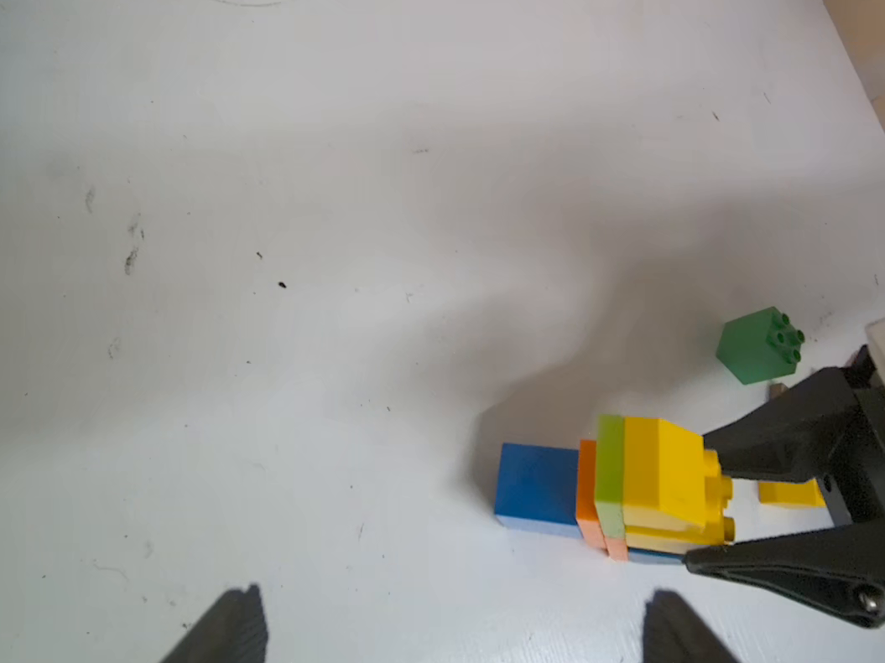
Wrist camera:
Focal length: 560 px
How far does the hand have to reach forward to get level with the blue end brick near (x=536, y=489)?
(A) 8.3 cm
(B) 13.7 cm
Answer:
(B)
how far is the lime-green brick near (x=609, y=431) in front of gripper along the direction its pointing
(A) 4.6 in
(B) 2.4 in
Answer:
(A)
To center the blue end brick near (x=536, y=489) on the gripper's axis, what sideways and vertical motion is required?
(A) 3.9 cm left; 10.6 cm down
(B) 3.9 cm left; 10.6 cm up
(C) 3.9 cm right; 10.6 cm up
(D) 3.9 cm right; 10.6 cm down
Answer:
(D)
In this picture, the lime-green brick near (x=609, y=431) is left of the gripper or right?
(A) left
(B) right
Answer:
(B)
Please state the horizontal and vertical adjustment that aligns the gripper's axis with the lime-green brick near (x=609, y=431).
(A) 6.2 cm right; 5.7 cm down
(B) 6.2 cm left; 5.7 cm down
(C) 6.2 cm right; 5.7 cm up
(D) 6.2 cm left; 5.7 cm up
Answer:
(A)
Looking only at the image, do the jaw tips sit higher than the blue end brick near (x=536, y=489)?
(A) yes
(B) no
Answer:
(B)
